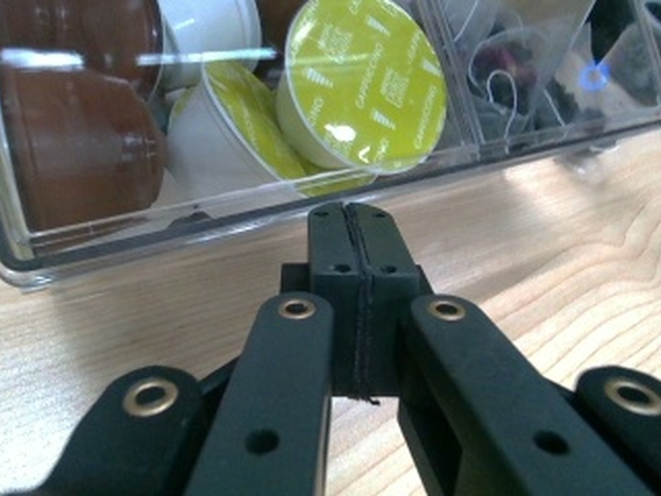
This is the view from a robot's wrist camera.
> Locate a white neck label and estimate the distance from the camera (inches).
no white neck label visible
